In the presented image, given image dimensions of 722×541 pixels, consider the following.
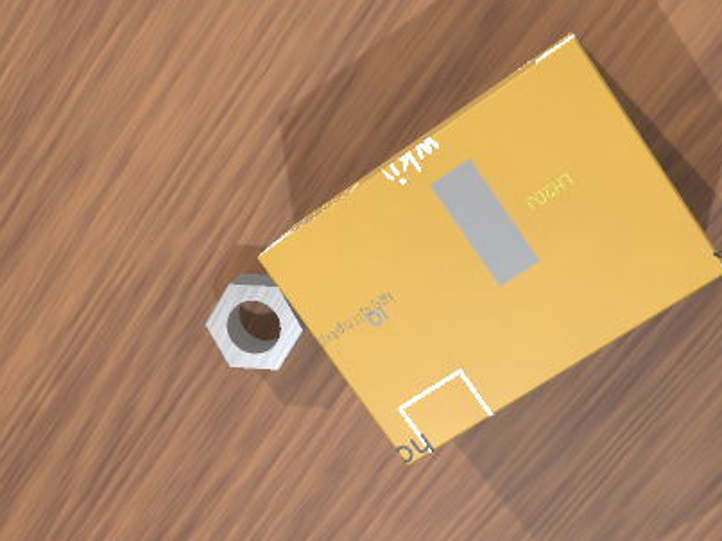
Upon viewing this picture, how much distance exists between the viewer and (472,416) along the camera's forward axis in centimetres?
36.0

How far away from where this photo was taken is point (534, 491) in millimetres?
422

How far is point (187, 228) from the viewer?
421mm

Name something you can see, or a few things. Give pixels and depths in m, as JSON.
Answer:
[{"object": "box", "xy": [493, 253], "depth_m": 0.346}, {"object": "nut", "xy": [235, 334], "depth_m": 0.416}]

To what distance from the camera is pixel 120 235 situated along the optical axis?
426mm

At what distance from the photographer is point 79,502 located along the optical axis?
0.456 m

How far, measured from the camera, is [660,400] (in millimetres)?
406

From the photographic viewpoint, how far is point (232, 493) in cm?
44.4

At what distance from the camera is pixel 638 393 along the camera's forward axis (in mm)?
407
